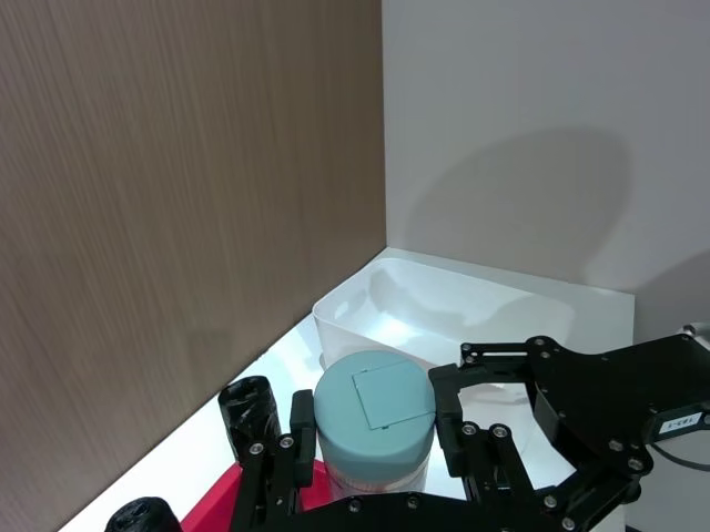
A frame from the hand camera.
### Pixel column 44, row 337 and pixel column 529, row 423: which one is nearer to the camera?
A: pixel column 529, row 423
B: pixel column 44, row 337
B: pixel column 44, row 337

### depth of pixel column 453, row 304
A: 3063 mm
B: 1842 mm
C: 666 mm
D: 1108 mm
C: 666 mm

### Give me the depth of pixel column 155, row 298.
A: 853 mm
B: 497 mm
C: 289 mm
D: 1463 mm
B: 497 mm

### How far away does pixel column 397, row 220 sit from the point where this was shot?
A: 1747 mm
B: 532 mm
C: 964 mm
C: 964 mm

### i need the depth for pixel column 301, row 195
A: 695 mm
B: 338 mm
A: 695 mm

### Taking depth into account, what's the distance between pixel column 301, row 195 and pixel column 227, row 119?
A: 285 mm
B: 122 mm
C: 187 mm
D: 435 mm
C: 187 mm

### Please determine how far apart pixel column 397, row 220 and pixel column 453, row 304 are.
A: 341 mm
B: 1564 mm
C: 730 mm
A: 341 mm

